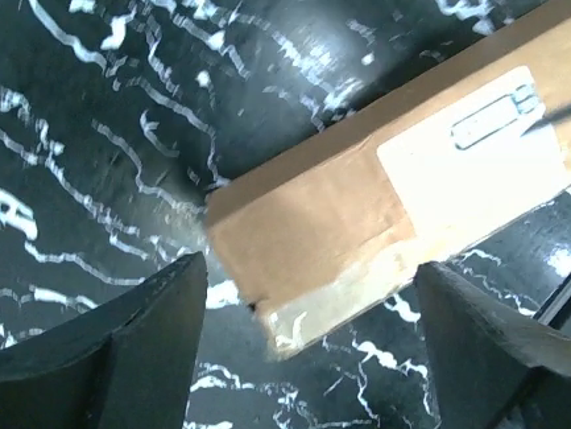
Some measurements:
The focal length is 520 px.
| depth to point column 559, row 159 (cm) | 23.0 |
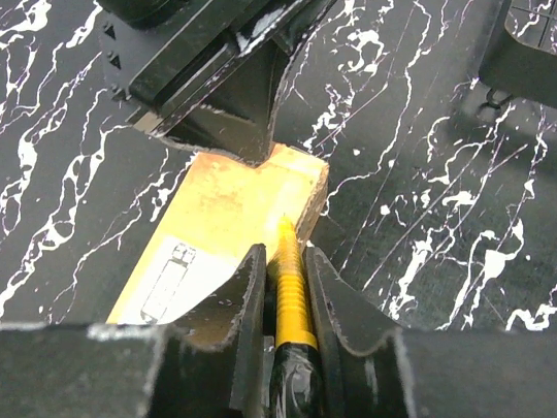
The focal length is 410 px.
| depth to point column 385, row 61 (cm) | 31.9 |
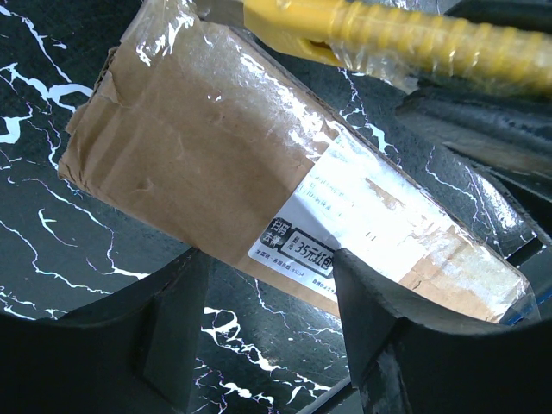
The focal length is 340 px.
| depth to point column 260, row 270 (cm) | 14.0 |
